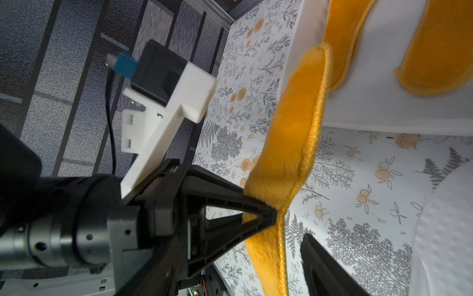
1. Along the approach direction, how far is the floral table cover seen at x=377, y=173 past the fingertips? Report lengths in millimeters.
Counting only the direction the gripper points, the floral table cover seen at x=377, y=173 is ahead of the jaw tips by 109 mm.
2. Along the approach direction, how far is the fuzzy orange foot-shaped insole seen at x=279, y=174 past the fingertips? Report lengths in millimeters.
Counting only the direction the gripper points, the fuzzy orange foot-shaped insole seen at x=279, y=174 is ahead of the jaw tips by 44 mm.
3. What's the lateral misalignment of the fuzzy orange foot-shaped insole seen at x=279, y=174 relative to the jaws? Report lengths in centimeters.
Laterally, the fuzzy orange foot-shaped insole seen at x=279, y=174 lies away from the gripper tips by 3.1 cm right.
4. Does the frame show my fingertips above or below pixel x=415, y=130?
In the frame, the fingertips are below pixel x=415, y=130.
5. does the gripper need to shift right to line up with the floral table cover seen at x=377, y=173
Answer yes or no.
Yes.
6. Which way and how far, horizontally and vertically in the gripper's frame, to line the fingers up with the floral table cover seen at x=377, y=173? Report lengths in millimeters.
The alignment correction needed for the floral table cover seen at x=377, y=173 in the end effector's frame is 170 mm right and 28 mm down.
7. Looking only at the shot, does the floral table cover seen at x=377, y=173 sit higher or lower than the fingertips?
In the shot, the floral table cover seen at x=377, y=173 appears higher than the fingertips.
